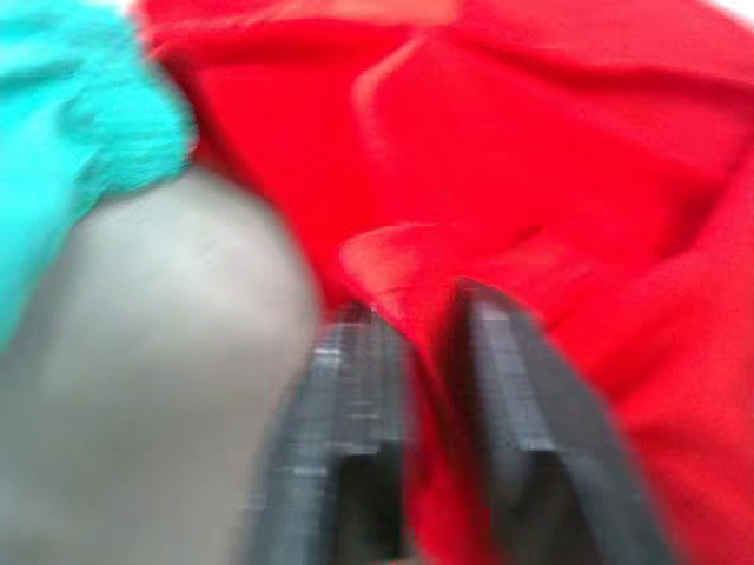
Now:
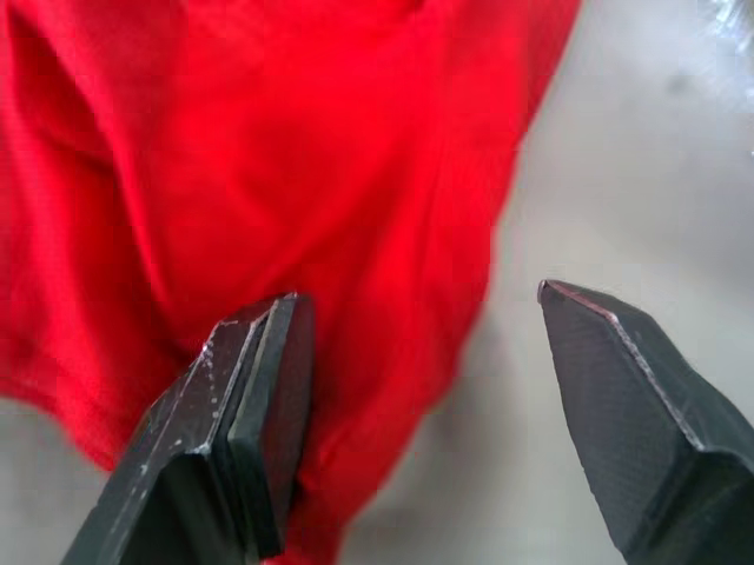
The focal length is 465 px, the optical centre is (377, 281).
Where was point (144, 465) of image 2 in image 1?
on the gripper
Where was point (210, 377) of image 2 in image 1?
on the gripper
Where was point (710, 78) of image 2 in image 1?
out of view
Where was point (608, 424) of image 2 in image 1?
on the gripper
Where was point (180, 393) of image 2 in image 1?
on the gripper
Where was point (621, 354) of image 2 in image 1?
on the gripper
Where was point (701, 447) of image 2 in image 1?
on the gripper
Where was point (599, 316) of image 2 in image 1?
on the gripper
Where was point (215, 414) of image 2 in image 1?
on the gripper
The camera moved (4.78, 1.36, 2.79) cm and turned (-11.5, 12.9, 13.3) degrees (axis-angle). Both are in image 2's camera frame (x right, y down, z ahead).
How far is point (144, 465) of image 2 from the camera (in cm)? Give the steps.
In image 1: it moves with the camera, so can't triangulate
Depth ≈ 5.3 cm
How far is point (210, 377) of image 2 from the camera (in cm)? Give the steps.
In image 1: it moves with the camera, so can't triangulate
Depth ≈ 6.3 cm
